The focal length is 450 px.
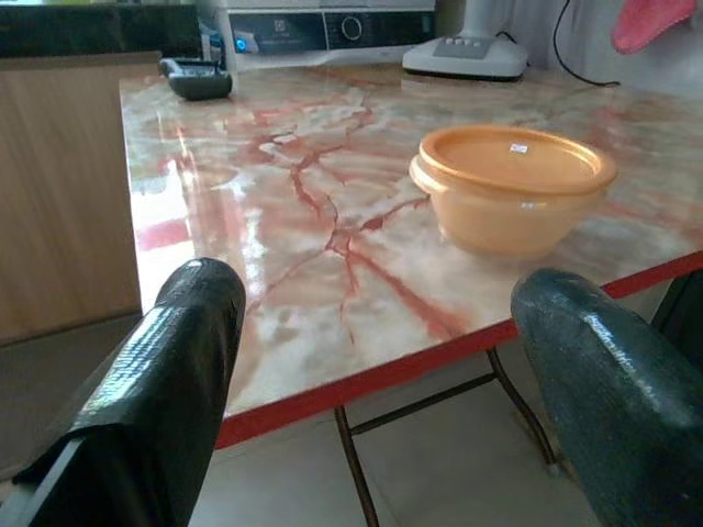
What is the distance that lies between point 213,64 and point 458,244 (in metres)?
0.639

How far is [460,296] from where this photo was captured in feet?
0.826

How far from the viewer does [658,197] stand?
378mm

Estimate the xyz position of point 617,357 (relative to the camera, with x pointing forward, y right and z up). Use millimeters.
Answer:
(68, 40, -14)

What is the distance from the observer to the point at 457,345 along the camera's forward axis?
0.741 feet

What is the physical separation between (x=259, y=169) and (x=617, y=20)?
2.793ft

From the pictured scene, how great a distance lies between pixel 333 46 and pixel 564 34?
51.5 centimetres

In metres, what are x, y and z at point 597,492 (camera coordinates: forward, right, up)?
(0.074, 0.040, -0.038)

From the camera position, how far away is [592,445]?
7.4 centimetres

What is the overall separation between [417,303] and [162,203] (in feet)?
0.749

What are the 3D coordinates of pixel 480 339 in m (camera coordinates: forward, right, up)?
(0.232, 0.065, -0.040)

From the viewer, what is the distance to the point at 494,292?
25.6cm

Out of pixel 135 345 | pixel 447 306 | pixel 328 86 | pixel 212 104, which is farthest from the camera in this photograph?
pixel 328 86

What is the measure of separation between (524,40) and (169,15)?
801mm

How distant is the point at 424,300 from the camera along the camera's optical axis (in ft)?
0.818

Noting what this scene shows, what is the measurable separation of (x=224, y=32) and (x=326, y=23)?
0.758 ft

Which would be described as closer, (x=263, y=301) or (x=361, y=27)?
(x=263, y=301)

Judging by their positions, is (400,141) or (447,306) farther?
(400,141)

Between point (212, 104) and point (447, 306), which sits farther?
point (212, 104)

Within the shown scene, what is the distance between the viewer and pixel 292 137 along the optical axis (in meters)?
0.505

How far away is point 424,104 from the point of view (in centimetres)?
65.1

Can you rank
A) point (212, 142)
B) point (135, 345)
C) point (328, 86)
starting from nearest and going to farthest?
point (135, 345)
point (212, 142)
point (328, 86)

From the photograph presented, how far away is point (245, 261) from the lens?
0.923 feet
